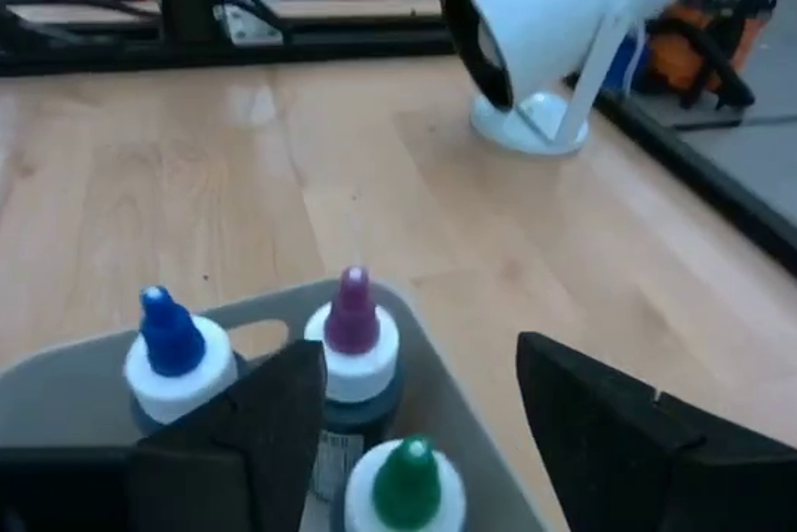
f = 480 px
Input: For someone standing across from the camera and looking straight back at it, is the purple-capped bottle near <353, 325> to the right or left of the blue-capped bottle near <183, 368>?
Output: left
Input: Suppose the image is cut in two down the middle and only the left piece is saved. Is the blue-capped bottle near <183, 368> in the saved piece?
Output: yes
